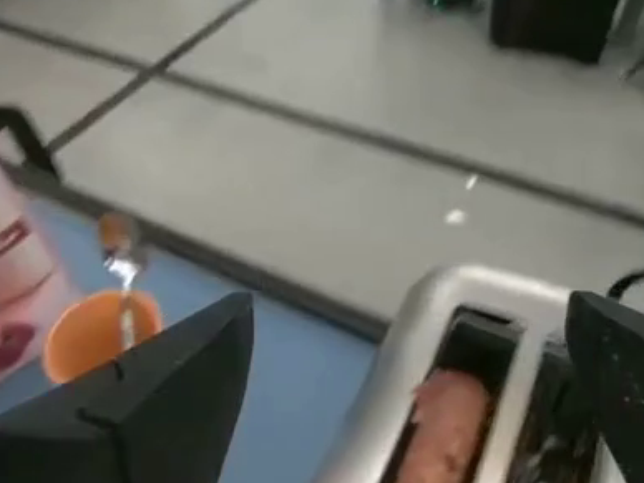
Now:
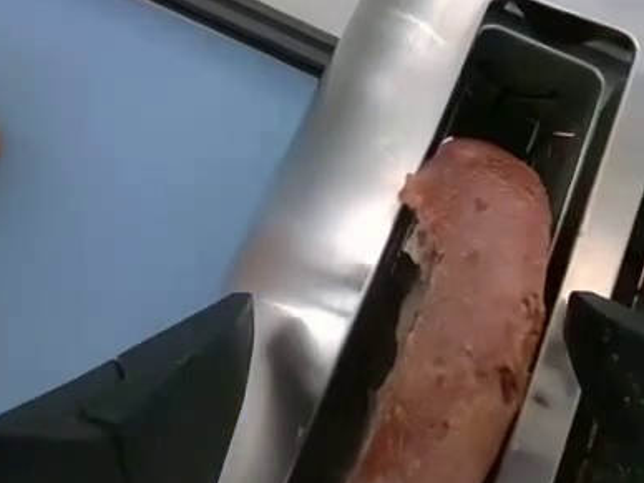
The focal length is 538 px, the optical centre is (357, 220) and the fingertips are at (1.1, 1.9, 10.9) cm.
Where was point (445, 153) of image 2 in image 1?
[436, 374]
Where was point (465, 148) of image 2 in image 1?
[446, 371]
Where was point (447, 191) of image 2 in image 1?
[435, 388]
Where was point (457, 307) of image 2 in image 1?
[430, 433]
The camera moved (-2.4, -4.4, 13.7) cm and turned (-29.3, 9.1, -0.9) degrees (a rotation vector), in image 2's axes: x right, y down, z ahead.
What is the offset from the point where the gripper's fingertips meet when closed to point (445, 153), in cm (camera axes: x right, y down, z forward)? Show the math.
In image 1: (436, 374)
Lens distortion: small
With the camera's turn undone = (436, 374) rotated by (29.3, -9.1, 0.9) degrees = (348, 92)
Disparity in x = 348 - 445 = -97 px
Pixels from centre = 348 - 357 = -9 px
Depth = (focal length * move right - pixels from centre * move ahead) / disparity = (538 * (-2.4) - (-9) * 13.7) / (-97) = (-1291.2 - (-123.3)) / (-97) = -1167.9 / (-97) = 12.0 cm
Right of the camera = (x - centre x) * depth / focal length = (445 - 357) * 12.0 / 538 = 2.0 cm
Down from the camera = (y - centre y) * depth / focal length = (153 - 220) * 12.0 / 538 = -1.5 cm
From the fingertips = (right, down, depth) - fingertips = (2.0, -1.5, 12.0) - (1.1, 1.9, 10.9) = (0.9, -3.4, 1.1) cm
Would the fingertips close on that exact spot? no
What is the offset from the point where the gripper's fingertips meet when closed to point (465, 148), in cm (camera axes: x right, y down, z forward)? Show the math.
In image 1: (446, 371)
Lens distortion: small
With the camera's turn undone = (446, 371) rotated by (29.3, -9.1, 0.9) degrees = (357, 90)
Disparity in x = 357 - 465 = -108 px
Pixels from centre = 357 - 357 = 0 px
Depth = (focal length * move right - pixels from centre * move ahead) / disparity = (538 * (-2.4) - 0 * 13.7) / (-108) = (-1291.2 - 0) / (-108) = -1291.2 / (-108) = 12.0 cm
Right of the camera = (x - centre x) * depth / focal length = (465 - 357) * 12.0 / 538 = 2.4 cm
Down from the camera = (y - centre y) * depth / focal length = (148 - 220) * 12.0 / 538 = -1.6 cm
From the fingertips = (right, down, depth) - fingertips = (2.4, -1.6, 12.0) - (1.1, 1.9, 10.9) = (1.3, -3.5, 1.1) cm
Would the fingertips close on that exact spot? no
